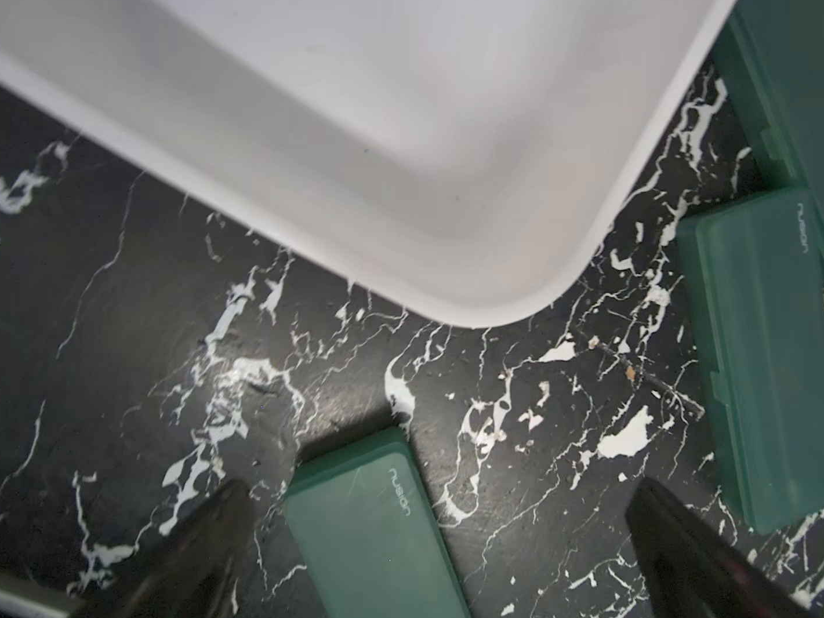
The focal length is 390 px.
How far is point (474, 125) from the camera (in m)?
0.21
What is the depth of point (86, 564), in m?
0.21
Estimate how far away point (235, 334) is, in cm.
20.5
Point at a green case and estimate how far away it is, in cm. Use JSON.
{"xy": [360, 521], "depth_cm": 20.5}
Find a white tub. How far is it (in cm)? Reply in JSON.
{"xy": [415, 103], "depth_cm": 20.2}
